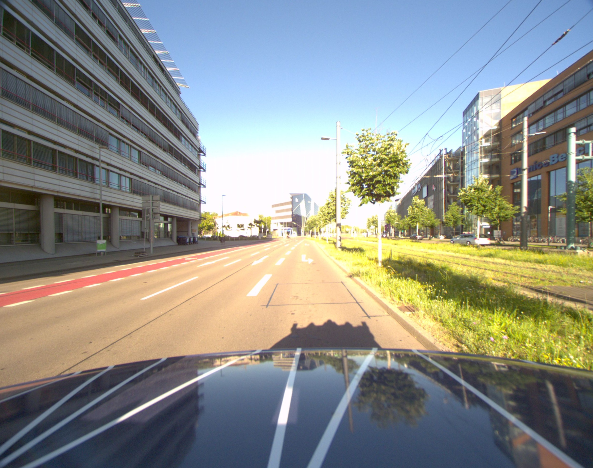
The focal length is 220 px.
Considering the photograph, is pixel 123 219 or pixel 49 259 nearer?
pixel 49 259

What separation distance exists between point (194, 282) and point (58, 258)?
46.1 ft

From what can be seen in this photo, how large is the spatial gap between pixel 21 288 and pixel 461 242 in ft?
112

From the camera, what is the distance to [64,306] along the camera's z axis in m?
5.94

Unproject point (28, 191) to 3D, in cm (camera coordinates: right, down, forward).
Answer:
(-1568, -247, 1341)

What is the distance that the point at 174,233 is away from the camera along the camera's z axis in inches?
1290

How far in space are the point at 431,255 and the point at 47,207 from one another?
26.1 m

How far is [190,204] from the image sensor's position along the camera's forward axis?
37.4 m

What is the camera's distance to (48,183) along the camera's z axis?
47.2ft

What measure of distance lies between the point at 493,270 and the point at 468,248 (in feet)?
40.7

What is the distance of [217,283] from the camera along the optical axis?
313 inches

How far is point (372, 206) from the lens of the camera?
914 cm

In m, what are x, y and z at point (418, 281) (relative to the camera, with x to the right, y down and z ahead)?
(4.04, 1.55, 7.31)

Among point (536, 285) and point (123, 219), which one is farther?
point (123, 219)

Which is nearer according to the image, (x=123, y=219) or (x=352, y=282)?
(x=352, y=282)

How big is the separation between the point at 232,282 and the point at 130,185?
69.5 feet

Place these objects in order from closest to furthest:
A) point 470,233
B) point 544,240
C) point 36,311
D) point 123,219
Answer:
point 36,311
point 123,219
point 544,240
point 470,233

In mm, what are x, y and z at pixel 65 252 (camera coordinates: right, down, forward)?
(-16275, 1325, 16035)

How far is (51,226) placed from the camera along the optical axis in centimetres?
1499

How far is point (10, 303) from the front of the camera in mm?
6393

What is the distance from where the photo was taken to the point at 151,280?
9.15 meters

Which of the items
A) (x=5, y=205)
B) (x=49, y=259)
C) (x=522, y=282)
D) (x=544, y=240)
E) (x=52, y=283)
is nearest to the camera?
(x=522, y=282)

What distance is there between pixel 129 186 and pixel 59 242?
803 cm
